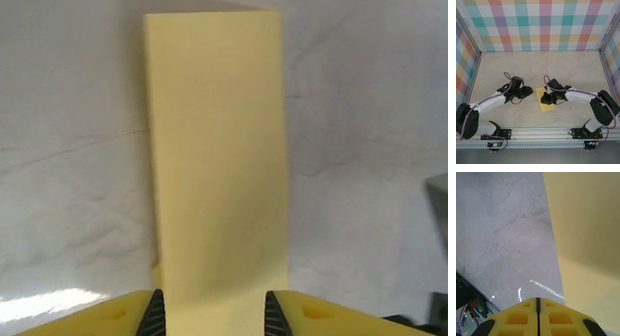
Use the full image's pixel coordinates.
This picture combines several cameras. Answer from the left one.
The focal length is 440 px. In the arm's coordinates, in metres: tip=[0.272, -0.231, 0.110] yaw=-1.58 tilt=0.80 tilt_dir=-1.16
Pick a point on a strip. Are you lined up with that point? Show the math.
Strip: pixel (217, 168)
Going straight down, the gripper lands at: (39, 216)
Gap right in the image ≈ 0.087 m
Gap up in the image ≈ 0.005 m
Image right, in the arm's axes = (cos(yaw), sin(yaw)) = (cos(-1.58), sin(-1.58)) = (-0.009, -1.000)
Image up, in the arm's axes = (-sin(yaw), cos(yaw)) = (1.000, -0.009)
Move = gap right * image right + gap up * image up = 0.087 * (-0.009, -1.000) + 0.005 * (1.000, -0.009) = (0.004, -0.087) m
Goal = tip + move = (0.272, -0.231) + (0.004, -0.087) = (0.276, -0.318) m
Length of the move = sqrt(0.004^2 + (-0.087)^2) = 0.087 m
Lined up (within 0.02 m)? 0.087 >= 0.02, so no
